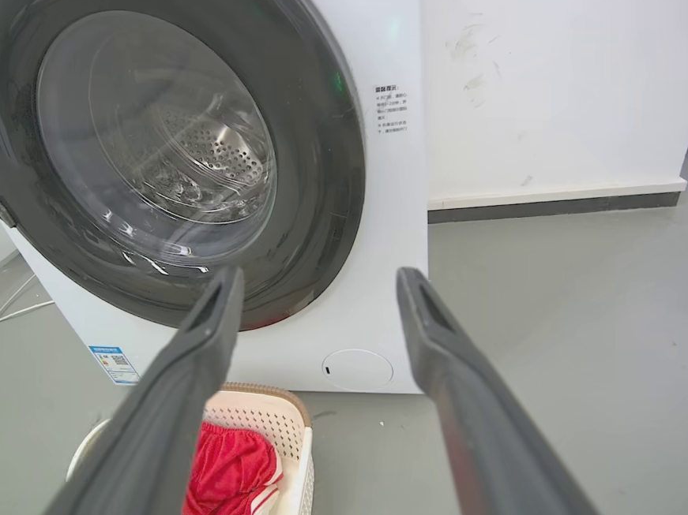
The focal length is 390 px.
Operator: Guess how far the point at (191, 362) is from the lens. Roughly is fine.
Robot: 8cm
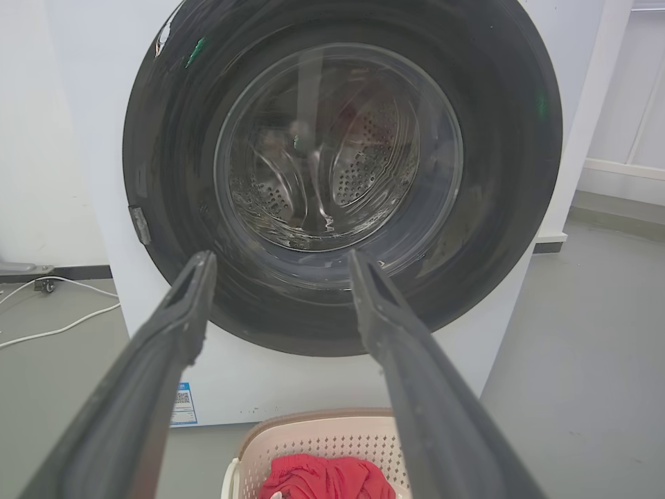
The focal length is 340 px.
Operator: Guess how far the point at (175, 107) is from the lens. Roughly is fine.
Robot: 33cm
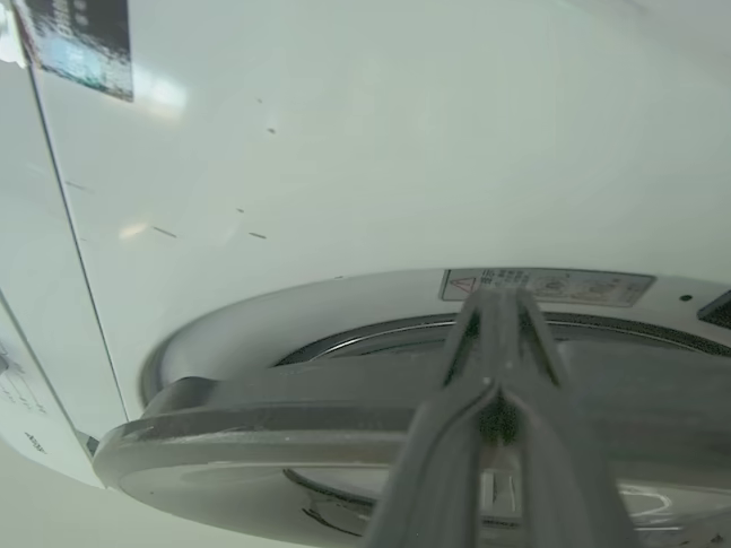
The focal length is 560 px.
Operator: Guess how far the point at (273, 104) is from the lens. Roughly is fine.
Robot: 16cm
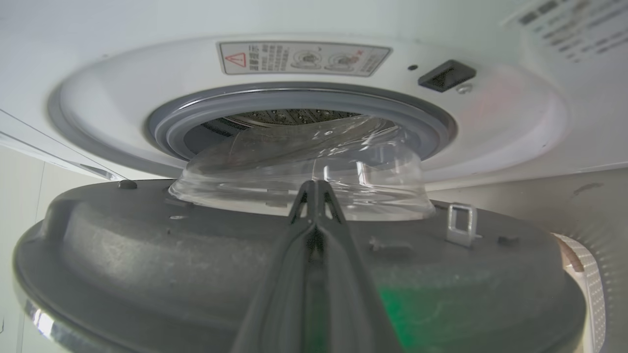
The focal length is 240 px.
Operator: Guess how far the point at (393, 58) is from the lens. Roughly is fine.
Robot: 13cm
